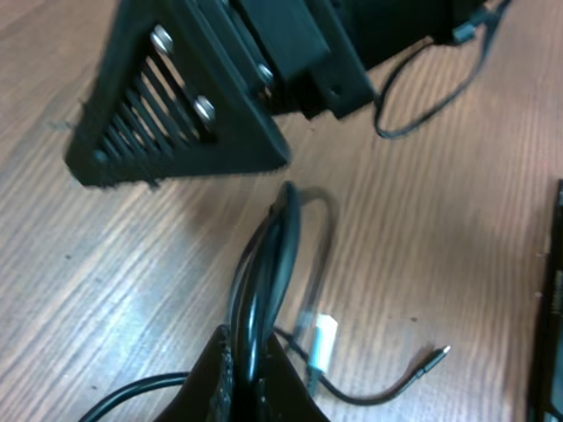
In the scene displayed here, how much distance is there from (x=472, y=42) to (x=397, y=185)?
0.265m

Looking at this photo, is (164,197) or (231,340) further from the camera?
(164,197)

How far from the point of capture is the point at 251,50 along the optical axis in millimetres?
99

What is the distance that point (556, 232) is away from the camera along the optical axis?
1.311 feet

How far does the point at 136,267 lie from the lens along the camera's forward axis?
0.293m

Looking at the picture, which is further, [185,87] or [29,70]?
[29,70]

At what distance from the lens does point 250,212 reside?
13.25 inches

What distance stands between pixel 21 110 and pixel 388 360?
0.383m

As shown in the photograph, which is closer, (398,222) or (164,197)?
(164,197)

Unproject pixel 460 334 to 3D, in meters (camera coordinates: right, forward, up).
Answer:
(0.151, 0.335, -0.105)

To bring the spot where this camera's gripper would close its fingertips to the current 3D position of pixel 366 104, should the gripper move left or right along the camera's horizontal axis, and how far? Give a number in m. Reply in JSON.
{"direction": "right", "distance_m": 0.033}

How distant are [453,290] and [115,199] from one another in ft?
1.004

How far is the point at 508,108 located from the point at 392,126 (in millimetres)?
163

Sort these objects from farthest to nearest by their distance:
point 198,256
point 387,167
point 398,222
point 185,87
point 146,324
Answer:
point 387,167 > point 398,222 > point 198,256 > point 146,324 > point 185,87

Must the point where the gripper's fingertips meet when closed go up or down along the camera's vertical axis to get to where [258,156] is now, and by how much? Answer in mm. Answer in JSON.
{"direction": "up", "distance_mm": 49}

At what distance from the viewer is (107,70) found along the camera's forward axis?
0.112 m

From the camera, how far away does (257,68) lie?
0.321 ft

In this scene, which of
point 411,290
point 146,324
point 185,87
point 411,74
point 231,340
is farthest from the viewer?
point 411,74

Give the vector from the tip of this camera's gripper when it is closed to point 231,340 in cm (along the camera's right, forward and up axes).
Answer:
(-0.2, -1.4, 0.6)

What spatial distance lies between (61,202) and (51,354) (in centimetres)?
11.9

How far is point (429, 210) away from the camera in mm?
383

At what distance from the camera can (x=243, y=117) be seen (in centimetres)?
10.1

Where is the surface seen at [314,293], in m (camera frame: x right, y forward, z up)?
(0.027, 0.319, -0.068)

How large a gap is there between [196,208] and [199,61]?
23.7cm

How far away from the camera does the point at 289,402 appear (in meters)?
0.059

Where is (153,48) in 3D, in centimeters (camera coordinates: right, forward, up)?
(-3.6, 10.5, 4.6)

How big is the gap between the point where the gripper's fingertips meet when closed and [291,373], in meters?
0.028
